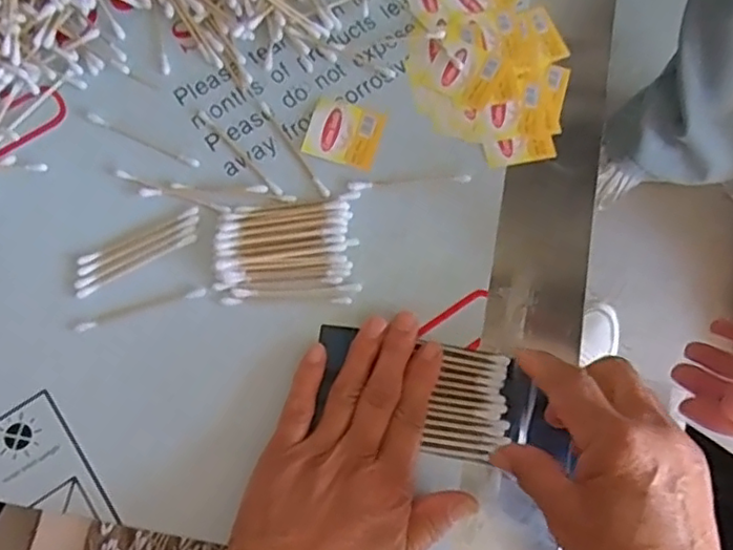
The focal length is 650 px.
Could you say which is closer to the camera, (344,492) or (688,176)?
(344,492)

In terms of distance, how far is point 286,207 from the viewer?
38.0 centimetres

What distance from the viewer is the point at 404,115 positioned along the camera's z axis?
402 millimetres

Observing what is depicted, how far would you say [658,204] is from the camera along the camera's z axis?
2.844 feet

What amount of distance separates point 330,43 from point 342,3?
0.101 ft

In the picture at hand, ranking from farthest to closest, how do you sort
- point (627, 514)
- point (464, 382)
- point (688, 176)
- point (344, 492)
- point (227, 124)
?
point (688, 176), point (227, 124), point (464, 382), point (344, 492), point (627, 514)

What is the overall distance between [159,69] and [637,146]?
615 mm

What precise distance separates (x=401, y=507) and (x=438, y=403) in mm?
60

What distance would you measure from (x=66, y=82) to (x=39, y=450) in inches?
8.47

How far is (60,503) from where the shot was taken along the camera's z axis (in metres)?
0.34

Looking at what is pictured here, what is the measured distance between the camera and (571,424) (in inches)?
11.67

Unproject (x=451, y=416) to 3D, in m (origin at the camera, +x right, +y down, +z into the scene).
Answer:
(0.046, 0.077, 0.355)

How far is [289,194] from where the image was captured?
38.4 cm

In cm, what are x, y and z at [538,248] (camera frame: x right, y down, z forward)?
(10.2, -1.6, 38.7)

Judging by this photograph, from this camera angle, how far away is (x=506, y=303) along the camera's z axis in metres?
0.38

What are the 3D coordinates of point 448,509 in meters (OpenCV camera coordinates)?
(0.042, 0.119, 0.330)

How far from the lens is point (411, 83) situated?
408 mm

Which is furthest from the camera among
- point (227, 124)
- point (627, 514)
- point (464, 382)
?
point (227, 124)

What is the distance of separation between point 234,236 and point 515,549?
22.8 centimetres

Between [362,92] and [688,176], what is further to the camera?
[688,176]

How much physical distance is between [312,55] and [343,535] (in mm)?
280

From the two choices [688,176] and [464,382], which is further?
[688,176]

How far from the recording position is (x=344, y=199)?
382 millimetres
